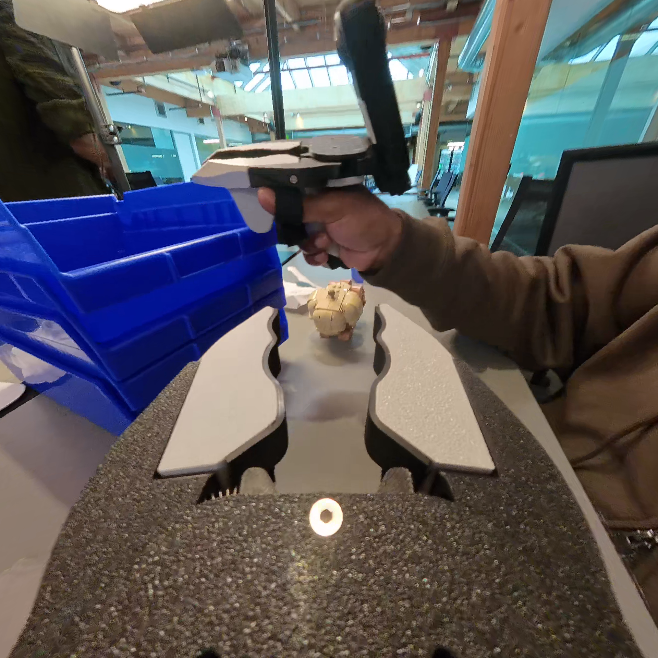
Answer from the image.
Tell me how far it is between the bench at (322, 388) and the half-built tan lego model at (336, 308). 10.9 cm
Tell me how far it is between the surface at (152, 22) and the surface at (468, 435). 90.2 cm
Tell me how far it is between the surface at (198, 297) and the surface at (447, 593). 24.2 cm
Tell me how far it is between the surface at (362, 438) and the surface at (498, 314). 22.0 cm
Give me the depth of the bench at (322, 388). 33.1 cm
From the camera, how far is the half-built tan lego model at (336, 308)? 37.4 cm
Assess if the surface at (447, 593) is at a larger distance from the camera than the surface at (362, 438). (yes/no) No
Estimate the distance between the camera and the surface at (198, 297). 23.5 cm
